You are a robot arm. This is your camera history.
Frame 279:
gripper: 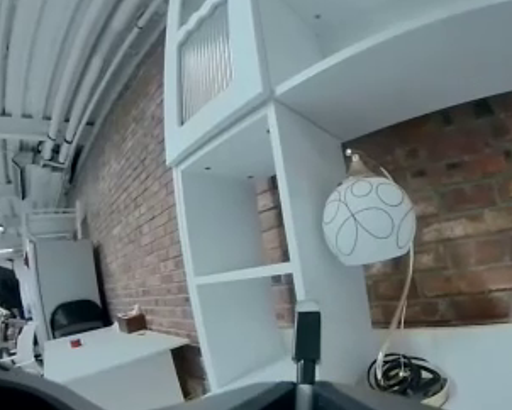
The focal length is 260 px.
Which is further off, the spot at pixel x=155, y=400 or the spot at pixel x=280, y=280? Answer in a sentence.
The farther one is the spot at pixel x=155, y=400.
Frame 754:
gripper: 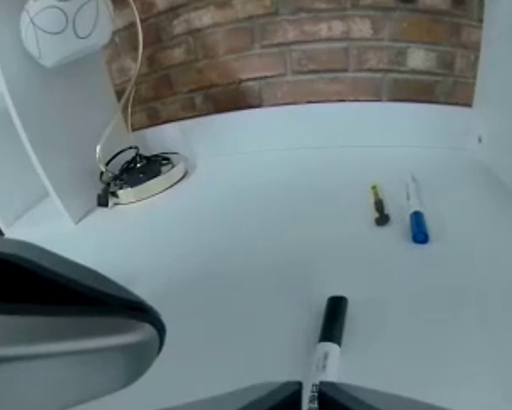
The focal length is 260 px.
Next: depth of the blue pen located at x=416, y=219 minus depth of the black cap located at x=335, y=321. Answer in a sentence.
The blue pen located at x=416, y=219 is 0.076 meters farther back.
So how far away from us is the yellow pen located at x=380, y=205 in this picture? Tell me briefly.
Estimated at 0.259 meters.
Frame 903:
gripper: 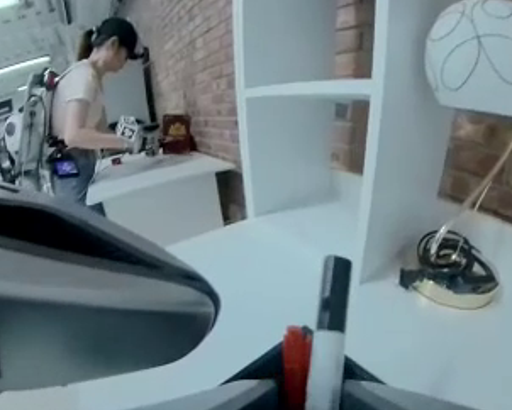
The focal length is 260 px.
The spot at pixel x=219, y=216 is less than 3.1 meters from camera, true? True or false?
true
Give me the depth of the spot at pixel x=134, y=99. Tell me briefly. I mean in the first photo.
Close to 1.739 meters.
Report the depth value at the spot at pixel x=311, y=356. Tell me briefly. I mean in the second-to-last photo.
About 0.143 meters.
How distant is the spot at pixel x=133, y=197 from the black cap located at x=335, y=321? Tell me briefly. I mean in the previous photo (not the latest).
Around 0.384 meters, point to point.
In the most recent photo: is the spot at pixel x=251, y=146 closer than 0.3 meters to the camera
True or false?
false
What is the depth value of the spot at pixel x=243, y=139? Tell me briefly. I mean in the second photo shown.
About 0.512 meters.
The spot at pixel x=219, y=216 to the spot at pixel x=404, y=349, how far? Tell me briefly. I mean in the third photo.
Around 1.069 meters.
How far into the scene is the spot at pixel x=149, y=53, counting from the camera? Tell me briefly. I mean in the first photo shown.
1.657 meters from the camera.
